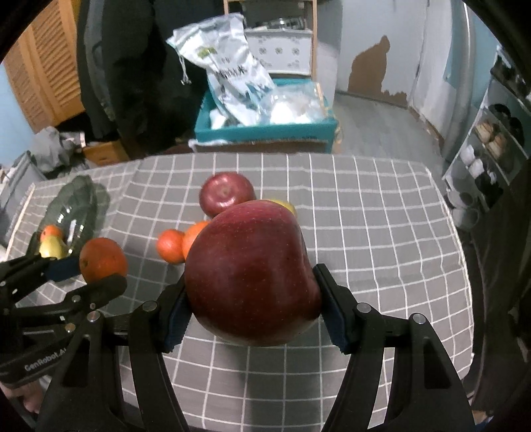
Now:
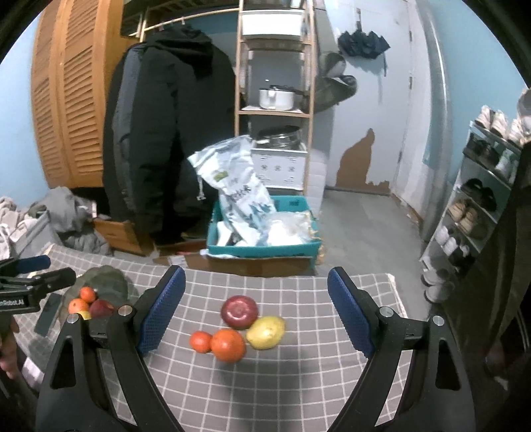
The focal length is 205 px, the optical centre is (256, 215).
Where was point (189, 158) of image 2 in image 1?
[169, 41]
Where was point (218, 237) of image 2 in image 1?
[210, 125]
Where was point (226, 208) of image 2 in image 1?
[217, 88]
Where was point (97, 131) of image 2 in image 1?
[70, 56]
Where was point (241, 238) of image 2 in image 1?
[237, 123]
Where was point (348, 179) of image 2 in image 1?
[361, 85]
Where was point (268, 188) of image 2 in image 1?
[269, 73]
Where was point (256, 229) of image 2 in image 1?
[255, 110]
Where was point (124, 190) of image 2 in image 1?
[103, 100]
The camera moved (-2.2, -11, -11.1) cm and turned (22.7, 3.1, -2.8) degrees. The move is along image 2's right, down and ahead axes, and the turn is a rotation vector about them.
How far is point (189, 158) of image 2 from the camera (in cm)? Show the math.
Match in image 1: (169, 41)
Lens distortion: too large to triangulate
Depth by eye ≈ 56.5 cm
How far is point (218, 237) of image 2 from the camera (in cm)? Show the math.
Match in image 1: (210, 125)
Lens distortion: too large to triangulate
Depth by eye ≈ 67.7 cm
